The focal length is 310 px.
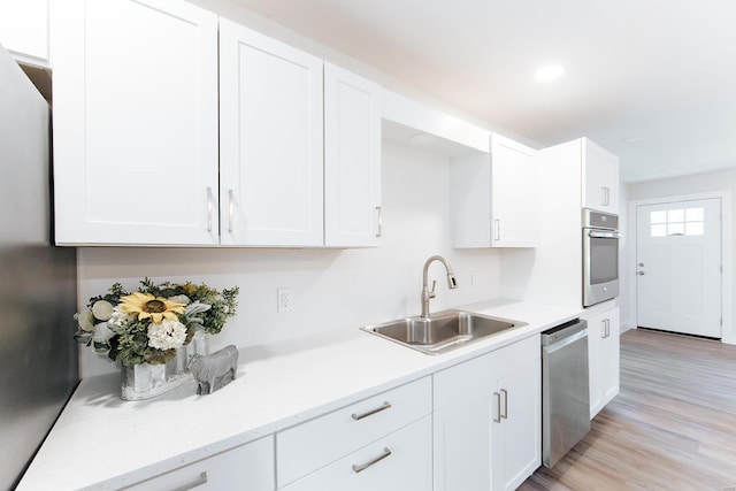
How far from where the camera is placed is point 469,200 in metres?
2.20

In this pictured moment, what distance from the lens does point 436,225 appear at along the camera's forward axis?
2.21 meters

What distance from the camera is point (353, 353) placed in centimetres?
131

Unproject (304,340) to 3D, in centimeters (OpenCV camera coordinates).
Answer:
(-30, 46, 148)

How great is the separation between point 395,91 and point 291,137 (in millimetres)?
1129

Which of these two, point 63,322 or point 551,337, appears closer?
point 63,322

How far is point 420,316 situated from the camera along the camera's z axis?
199 cm

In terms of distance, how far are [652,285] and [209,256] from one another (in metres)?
6.27

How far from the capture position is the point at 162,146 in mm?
950

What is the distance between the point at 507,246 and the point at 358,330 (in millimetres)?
1195

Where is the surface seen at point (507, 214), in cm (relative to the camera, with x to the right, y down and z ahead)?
(97, -22, 216)

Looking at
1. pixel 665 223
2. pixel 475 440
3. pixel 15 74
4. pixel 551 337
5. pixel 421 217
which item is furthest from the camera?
pixel 665 223

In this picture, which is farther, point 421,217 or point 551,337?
point 421,217

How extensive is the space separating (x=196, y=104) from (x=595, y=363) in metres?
2.83

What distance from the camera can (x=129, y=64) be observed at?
91 cm

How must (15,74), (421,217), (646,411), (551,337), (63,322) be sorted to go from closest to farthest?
1. (15,74)
2. (63,322)
3. (551,337)
4. (421,217)
5. (646,411)

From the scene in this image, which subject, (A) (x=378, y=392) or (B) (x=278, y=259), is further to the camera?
(B) (x=278, y=259)

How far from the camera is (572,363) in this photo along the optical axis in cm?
187

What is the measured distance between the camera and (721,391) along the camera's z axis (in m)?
2.81

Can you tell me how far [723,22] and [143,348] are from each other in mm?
2781

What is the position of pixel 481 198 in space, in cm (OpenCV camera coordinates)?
(78, -32, 213)

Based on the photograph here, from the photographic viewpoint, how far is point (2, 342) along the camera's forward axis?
588 mm

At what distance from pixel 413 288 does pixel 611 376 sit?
185 centimetres
